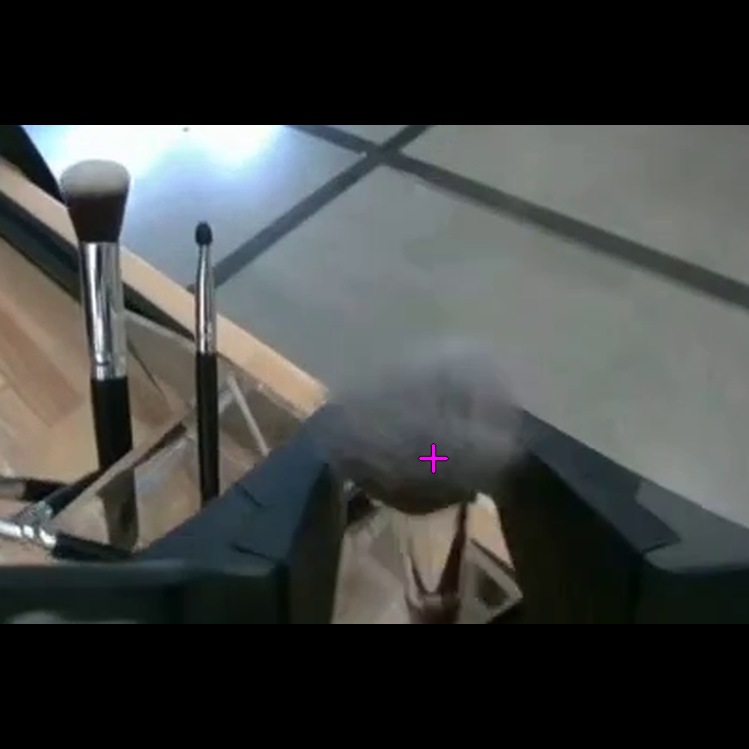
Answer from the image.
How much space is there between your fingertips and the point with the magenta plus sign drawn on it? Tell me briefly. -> About 1.2in straight-line.
